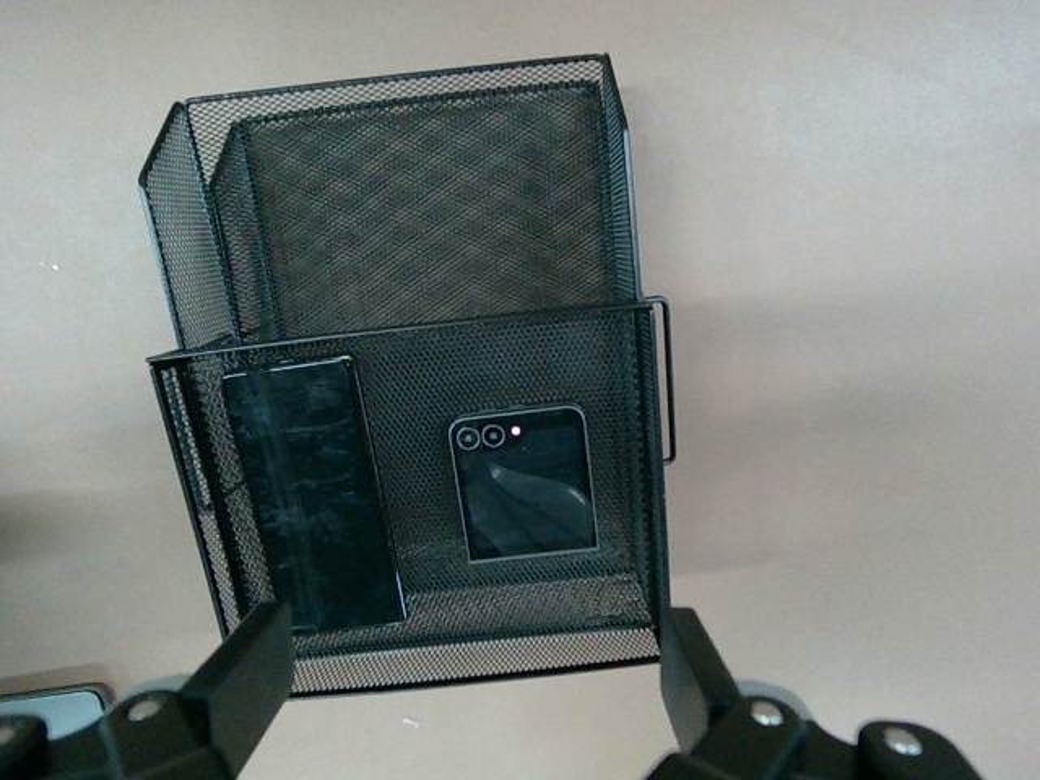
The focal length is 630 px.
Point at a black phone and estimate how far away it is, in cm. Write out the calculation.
Location: (298, 413)
Endpoints: (255, 509), (378, 484)
Apparent size = sqrt((378 - 255)^2 + (509 - 484)^2) = 126 px
Real size ≈ 7.0 cm
Distance = focal length * real size / apparent size = 630 * 7.0 / 126 = 35.0 cm
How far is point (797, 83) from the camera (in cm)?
41.8
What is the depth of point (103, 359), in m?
0.460
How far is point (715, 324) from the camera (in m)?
0.455
